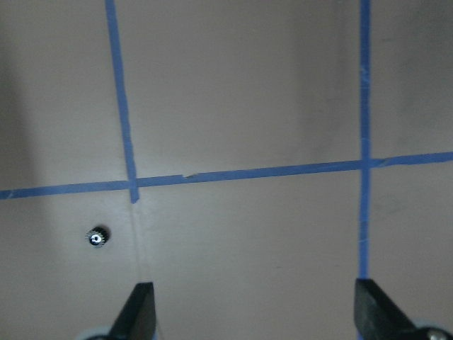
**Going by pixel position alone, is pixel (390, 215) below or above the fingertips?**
Above.

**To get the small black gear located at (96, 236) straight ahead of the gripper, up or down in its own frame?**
Down.

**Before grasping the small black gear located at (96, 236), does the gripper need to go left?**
Yes.

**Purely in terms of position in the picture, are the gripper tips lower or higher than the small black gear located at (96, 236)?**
Lower.

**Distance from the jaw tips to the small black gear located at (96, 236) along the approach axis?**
202 mm.

